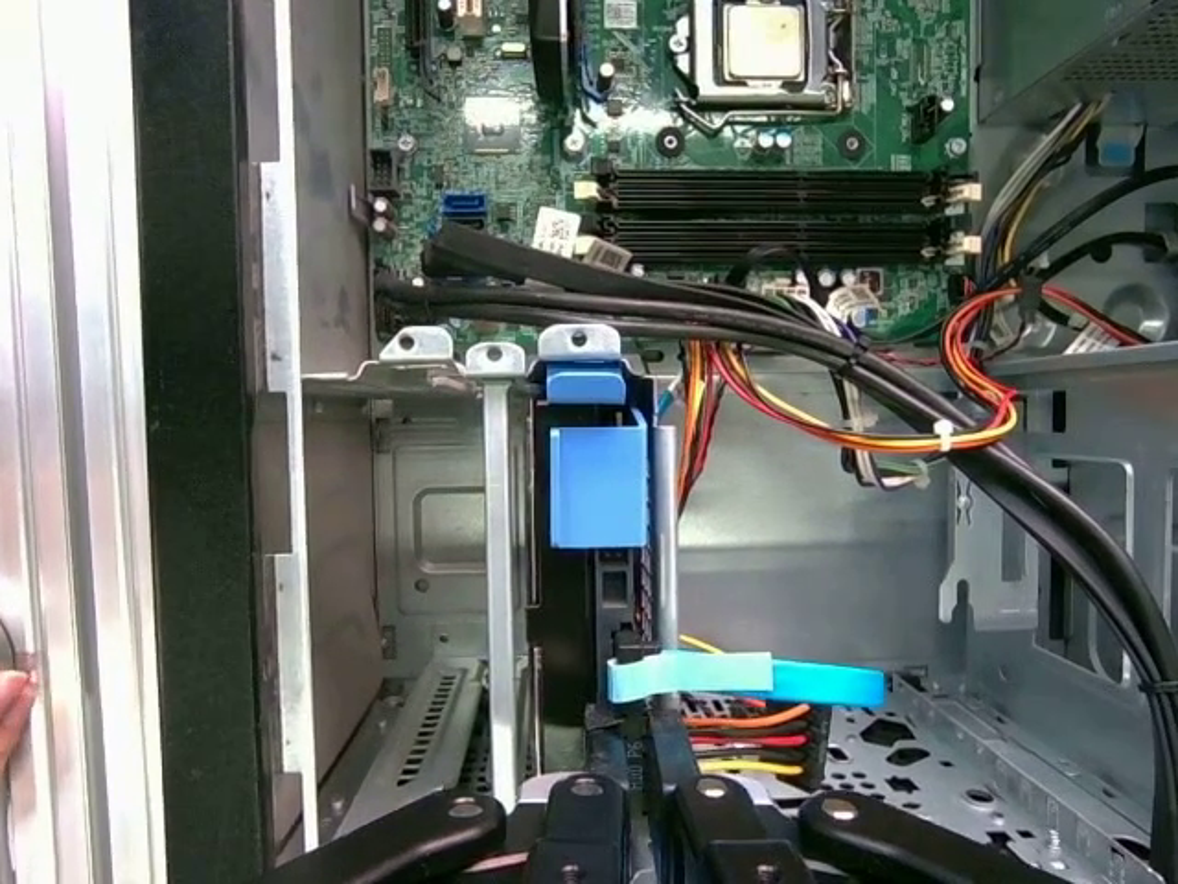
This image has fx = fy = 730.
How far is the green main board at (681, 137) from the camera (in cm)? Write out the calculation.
Actual size ≈ 24.3 cm
Endpoints: (370, 137), (967, 137)
Size in the image = 967 − 370 = 597 px
Distance from the camera = focal length × actual size ÷ size in the image = 730 × 24.3 ÷ 597 = 29.7 cm
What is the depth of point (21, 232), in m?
0.298
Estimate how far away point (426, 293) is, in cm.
24.3
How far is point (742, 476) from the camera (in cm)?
31.6
